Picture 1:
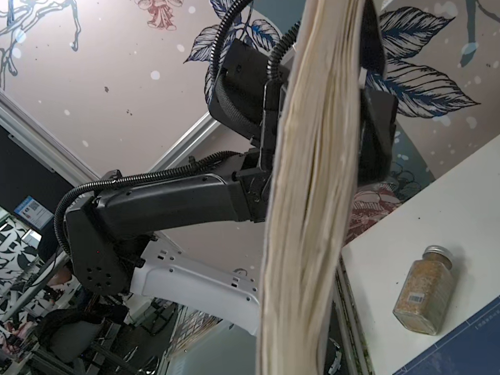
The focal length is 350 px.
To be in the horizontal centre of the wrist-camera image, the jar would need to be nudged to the left.
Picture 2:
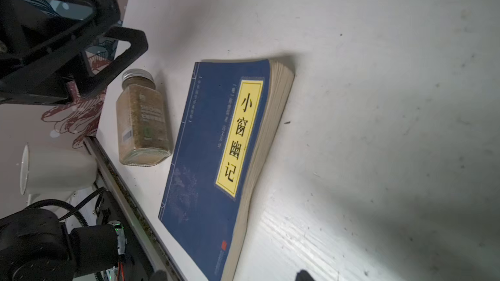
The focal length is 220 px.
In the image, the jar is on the left.
